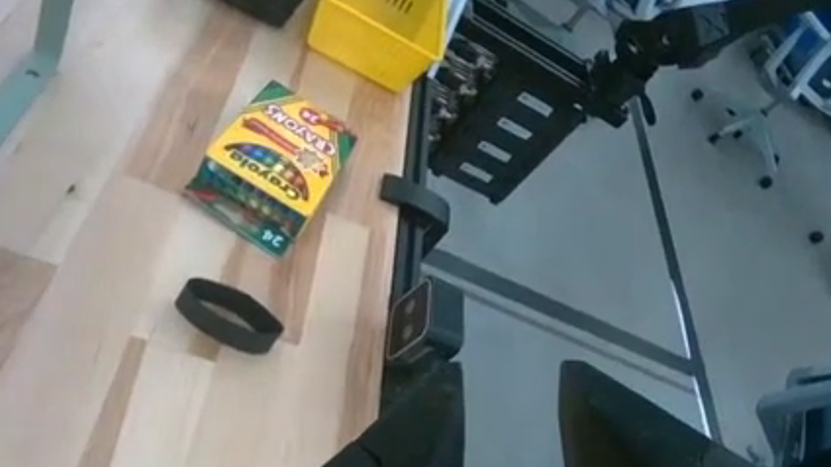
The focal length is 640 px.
If the gripper shifted slightly left, as seen from its camera, would its distance to the black loop clip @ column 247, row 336 become smaller or larger? smaller
Of the two sideways gaps around the black loop clip, is the gap to the left border the smaller one? yes
